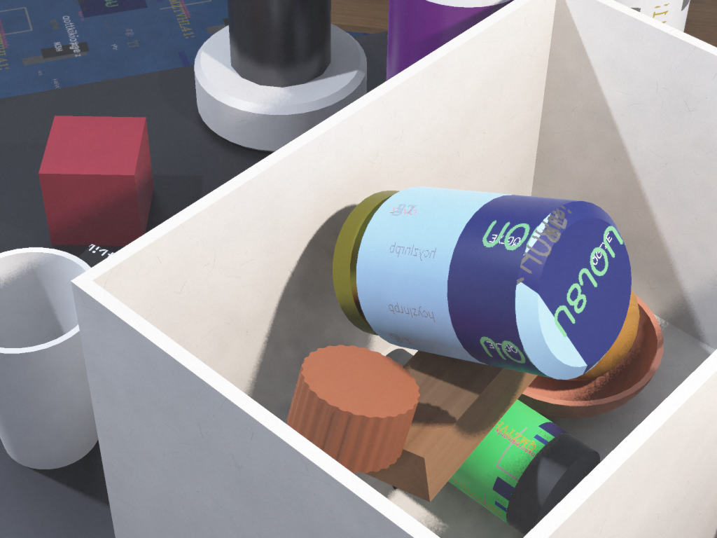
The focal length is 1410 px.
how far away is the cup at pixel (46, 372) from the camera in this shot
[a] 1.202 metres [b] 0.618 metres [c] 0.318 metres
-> [b] 0.618 metres
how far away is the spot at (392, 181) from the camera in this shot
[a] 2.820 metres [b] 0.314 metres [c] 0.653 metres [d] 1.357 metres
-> [c] 0.653 metres
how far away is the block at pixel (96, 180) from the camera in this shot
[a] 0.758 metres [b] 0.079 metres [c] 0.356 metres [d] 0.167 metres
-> [a] 0.758 metres
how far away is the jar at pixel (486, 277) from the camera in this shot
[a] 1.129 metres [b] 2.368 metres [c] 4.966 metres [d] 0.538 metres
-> [d] 0.538 metres
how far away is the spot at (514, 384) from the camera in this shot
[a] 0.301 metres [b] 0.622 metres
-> [b] 0.622 metres
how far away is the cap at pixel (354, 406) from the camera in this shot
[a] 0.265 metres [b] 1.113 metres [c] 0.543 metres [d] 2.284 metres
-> [c] 0.543 metres
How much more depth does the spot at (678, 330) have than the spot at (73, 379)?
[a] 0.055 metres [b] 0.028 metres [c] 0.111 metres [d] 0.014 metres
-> [c] 0.111 metres
